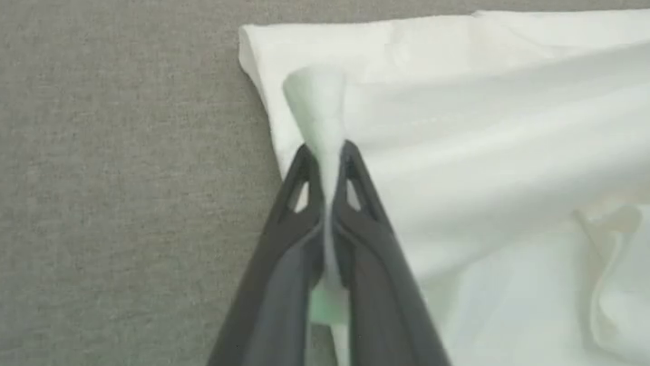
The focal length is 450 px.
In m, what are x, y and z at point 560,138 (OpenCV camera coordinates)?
(0.101, -0.020, 0.193)

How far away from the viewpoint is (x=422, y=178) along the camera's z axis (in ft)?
0.564

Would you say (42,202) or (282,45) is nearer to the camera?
(42,202)

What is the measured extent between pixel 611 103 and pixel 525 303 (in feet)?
0.356

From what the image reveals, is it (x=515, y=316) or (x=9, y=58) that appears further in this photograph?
(x=9, y=58)

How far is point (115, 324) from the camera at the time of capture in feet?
0.503

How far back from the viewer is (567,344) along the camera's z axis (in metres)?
0.168

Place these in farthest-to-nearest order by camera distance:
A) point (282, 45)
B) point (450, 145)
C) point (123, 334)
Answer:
point (282, 45) > point (450, 145) > point (123, 334)

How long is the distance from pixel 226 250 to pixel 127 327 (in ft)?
0.136

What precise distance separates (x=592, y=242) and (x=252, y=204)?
14.2 centimetres

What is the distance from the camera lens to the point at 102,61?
0.684 ft

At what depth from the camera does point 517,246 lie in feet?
0.606

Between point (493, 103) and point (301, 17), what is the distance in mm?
118

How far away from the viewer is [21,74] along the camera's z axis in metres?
0.198

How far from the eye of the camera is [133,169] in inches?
7.15

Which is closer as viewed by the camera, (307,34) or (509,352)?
(509,352)

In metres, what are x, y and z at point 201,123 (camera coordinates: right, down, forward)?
(-0.056, -0.027, 0.198)

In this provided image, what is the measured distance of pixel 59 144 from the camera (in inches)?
7.17

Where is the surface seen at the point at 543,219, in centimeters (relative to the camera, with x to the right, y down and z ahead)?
(9.0, 1.4, 18.9)

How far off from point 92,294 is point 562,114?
206mm

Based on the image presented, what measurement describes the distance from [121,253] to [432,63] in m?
0.169

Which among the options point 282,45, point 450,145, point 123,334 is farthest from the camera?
point 282,45

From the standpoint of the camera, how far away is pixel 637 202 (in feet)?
0.656
